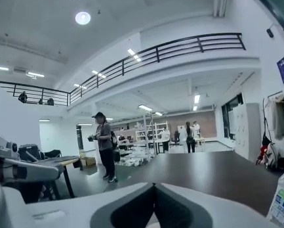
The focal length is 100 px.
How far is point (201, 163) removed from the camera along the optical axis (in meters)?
0.616

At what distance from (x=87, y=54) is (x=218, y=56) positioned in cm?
550.2

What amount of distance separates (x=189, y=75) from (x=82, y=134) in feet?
26.521

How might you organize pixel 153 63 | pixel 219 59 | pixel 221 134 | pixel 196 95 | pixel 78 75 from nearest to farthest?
pixel 219 59 < pixel 153 63 < pixel 196 95 < pixel 221 134 < pixel 78 75

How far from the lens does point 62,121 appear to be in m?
5.290

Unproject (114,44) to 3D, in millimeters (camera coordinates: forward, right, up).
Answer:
(4041, -1238, 3061)

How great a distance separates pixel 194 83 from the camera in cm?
333.3

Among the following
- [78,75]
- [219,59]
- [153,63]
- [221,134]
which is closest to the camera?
[219,59]

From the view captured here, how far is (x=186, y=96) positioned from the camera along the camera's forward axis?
4.430m

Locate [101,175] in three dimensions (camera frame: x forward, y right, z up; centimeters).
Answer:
(248.2, -125.2, -175.0)

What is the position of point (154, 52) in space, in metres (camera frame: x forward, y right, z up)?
(3.070, 0.359, 2.025)

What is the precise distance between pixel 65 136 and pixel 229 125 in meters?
9.641

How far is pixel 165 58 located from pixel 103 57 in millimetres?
4263

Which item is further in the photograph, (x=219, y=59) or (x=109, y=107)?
(x=109, y=107)

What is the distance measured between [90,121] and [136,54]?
19.646ft

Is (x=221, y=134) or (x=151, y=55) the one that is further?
(x=221, y=134)

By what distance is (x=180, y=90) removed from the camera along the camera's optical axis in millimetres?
3810

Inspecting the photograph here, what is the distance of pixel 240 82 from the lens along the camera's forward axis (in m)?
2.571

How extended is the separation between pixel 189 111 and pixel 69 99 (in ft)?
22.673

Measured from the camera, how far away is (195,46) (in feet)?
8.127

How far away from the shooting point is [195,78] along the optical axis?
2995 mm

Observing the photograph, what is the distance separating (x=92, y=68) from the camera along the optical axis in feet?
20.209
